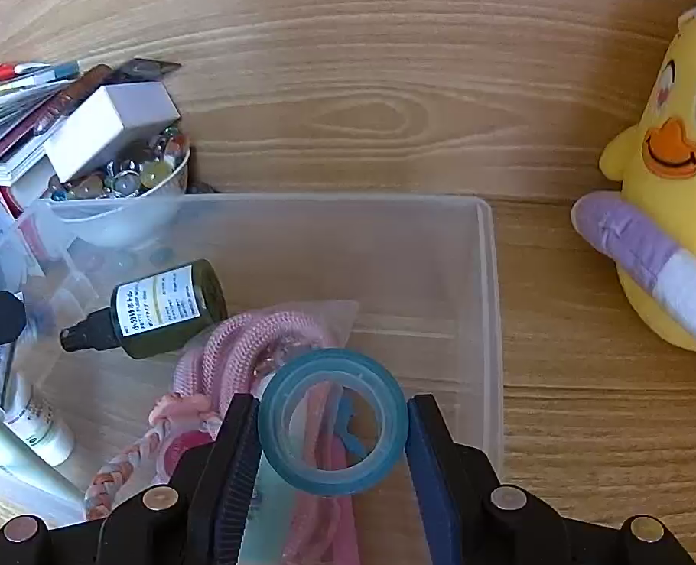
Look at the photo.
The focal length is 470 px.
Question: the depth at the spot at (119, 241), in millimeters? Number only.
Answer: 255

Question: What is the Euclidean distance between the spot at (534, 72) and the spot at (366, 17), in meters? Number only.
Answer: 0.107

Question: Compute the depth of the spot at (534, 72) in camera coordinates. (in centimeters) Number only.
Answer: 25.5

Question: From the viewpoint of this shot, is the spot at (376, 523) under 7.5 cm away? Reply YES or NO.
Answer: NO.

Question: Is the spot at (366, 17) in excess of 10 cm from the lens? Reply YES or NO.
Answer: YES.

